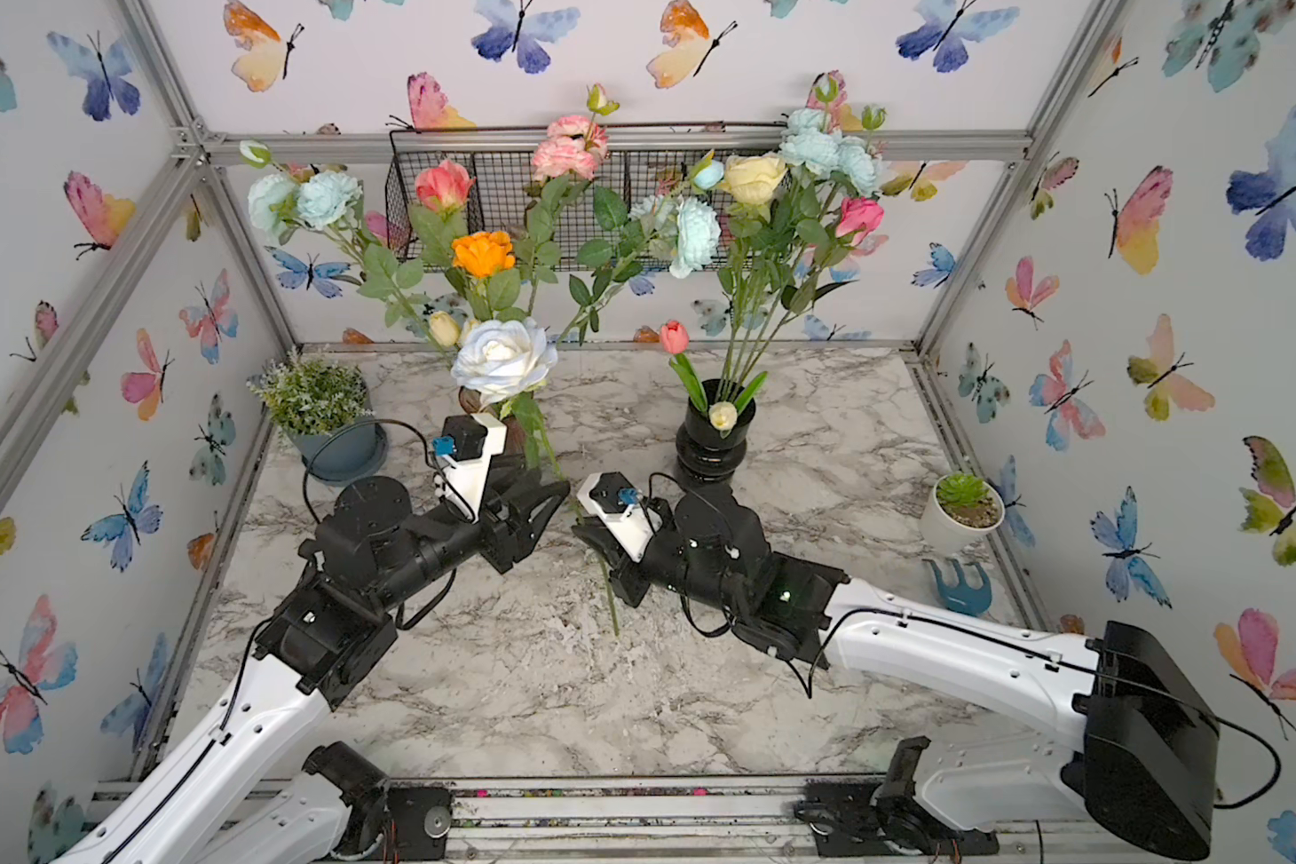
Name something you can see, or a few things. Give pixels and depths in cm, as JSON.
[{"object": "red tulip flower", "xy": [675, 337], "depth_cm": 82.3}, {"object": "black ribbed vase", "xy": [697, 436], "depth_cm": 93.9}, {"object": "aluminium base rail", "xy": [510, 823], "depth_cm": 76.3}, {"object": "orange flower", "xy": [481, 254], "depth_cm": 81.4}, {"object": "yellow rose flower", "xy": [751, 181], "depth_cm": 78.5}, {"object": "green artificial bush plant", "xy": [311, 396], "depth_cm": 93.3}]
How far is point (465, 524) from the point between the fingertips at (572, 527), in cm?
18.3
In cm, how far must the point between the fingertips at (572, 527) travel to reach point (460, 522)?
18.6
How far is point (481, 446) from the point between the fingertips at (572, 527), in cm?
21.7
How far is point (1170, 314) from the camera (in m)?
0.757
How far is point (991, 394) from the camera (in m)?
1.087
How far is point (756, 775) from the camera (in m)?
0.791
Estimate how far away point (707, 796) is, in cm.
78.2
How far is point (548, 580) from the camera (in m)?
0.941
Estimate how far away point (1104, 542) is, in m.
0.850
